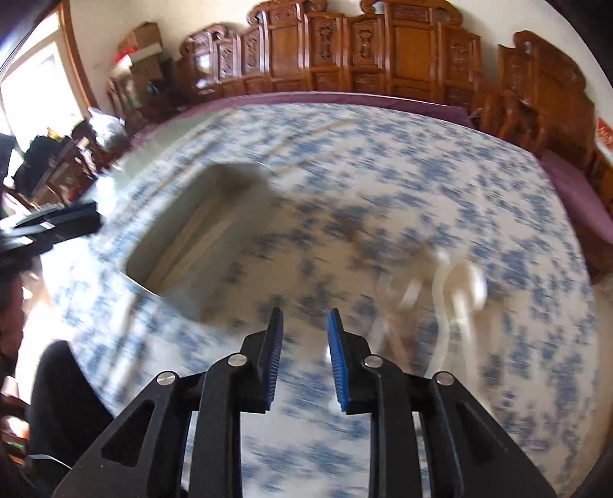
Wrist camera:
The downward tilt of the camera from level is 51 degrees.
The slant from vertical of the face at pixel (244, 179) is 7 degrees.
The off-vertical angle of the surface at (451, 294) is 67 degrees.
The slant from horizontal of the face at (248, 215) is 90 degrees.
